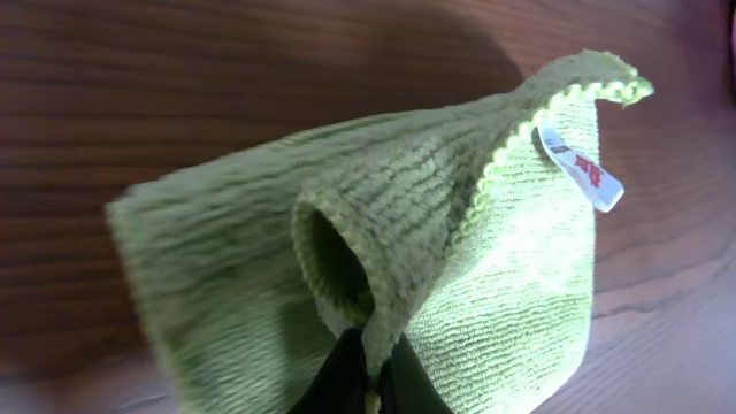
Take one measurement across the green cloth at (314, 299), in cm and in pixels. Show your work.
Real size ~ 15.4 cm
Endpoints: (155, 345), (594, 221)
Apparent size = sqrt((594 - 155)**2 + (345 - 221)**2) = 456 px
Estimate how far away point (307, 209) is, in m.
0.084
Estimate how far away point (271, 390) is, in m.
0.108
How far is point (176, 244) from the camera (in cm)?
9.6
